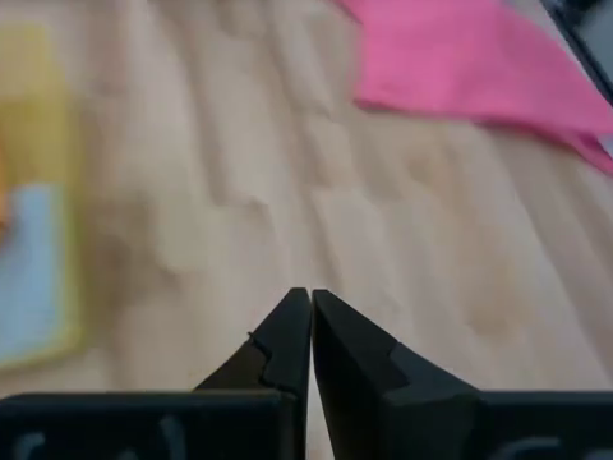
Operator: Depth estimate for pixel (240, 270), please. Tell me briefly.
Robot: 31.5 centimeters or so.
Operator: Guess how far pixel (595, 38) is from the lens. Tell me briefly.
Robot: Roughly 46.9 centimeters from the viewpoint.
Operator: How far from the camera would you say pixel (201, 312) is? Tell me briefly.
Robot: 29.8 centimeters, roughly.
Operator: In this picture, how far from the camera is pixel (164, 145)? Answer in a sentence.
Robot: The camera is 34.7 centimeters from pixel (164, 145).
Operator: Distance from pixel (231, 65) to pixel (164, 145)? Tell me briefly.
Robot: Roughly 10.6 centimeters.
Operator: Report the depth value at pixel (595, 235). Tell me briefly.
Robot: About 37.2 centimeters from the camera.
